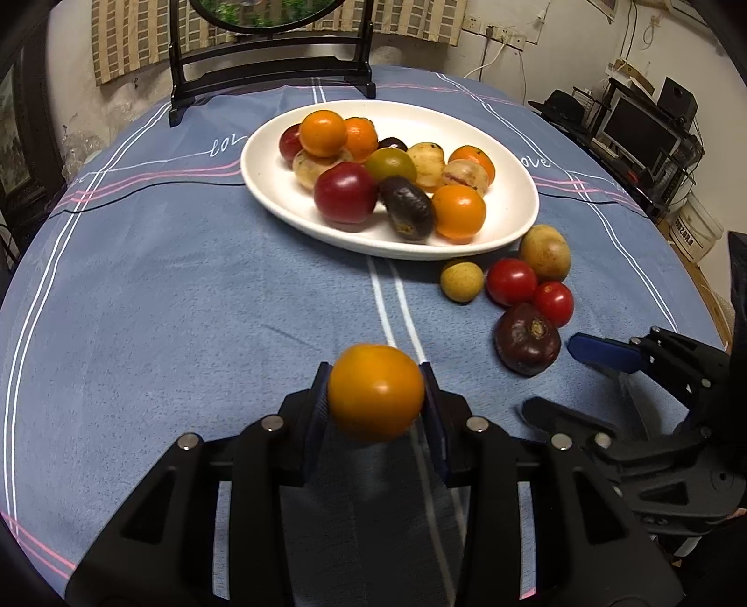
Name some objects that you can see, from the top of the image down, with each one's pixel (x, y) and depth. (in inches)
red cherry tomato: [290, 144]; 8.1 in
green olive fruit: [384, 163]; 7.4 in
white oval plate: [512, 202]; 8.6 in
red cherry tomato: [510, 281]; 6.2 in
red cherry tomato: [553, 300]; 5.8 in

